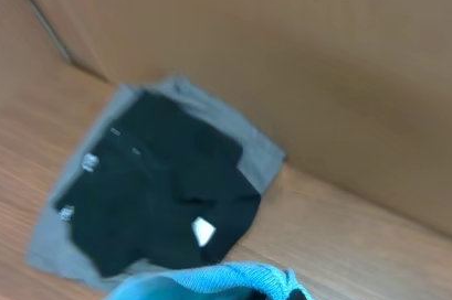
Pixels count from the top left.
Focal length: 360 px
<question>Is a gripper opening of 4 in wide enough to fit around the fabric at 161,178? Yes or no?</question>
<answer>no</answer>
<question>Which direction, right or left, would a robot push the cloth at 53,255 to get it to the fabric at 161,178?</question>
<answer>right</answer>
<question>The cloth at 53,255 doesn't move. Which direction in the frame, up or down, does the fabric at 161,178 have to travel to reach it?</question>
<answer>down</answer>
